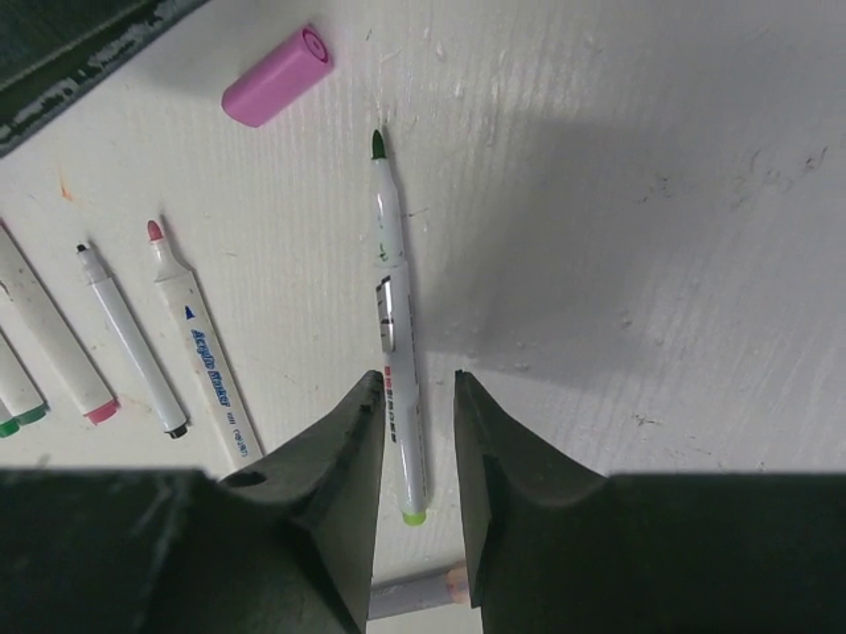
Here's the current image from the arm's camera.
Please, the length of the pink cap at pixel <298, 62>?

3.2 cm

